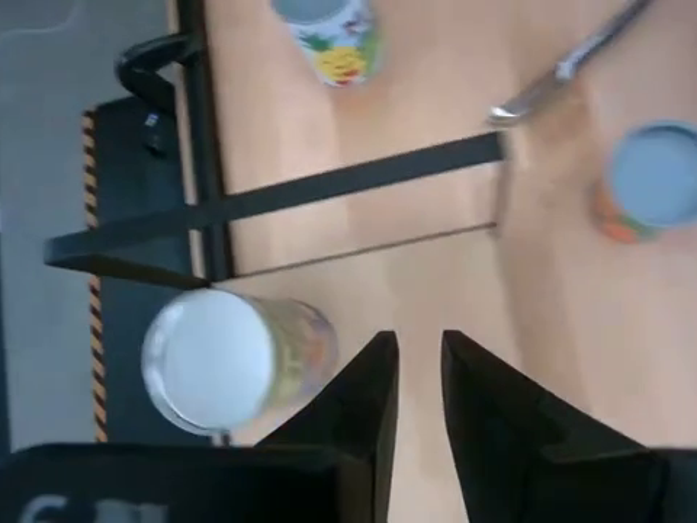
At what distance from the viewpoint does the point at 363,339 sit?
0.301m

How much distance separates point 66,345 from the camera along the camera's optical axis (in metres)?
1.394

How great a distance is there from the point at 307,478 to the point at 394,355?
57mm

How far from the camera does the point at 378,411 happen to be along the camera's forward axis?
0.067 metres

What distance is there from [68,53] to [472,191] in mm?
1716

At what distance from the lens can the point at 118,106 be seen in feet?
4.786

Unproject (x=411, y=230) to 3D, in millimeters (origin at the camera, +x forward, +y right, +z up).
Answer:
(350, 47, 23)

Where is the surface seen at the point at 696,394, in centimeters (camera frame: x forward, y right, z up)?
(28.5, 22.2, -8.5)

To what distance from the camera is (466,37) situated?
360mm

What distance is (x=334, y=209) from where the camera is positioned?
0.367 m

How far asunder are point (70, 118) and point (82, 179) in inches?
8.67

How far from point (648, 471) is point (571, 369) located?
0.304m

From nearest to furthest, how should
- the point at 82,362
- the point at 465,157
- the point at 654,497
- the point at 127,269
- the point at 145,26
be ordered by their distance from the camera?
the point at 654,497 < the point at 465,157 < the point at 127,269 < the point at 82,362 < the point at 145,26

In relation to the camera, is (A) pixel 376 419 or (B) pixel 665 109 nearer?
(A) pixel 376 419

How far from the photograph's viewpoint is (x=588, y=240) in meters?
0.316

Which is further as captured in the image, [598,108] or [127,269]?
[598,108]

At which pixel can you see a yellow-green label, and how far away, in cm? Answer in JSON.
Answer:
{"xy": [294, 353], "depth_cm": 23.9}

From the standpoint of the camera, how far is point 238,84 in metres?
0.407
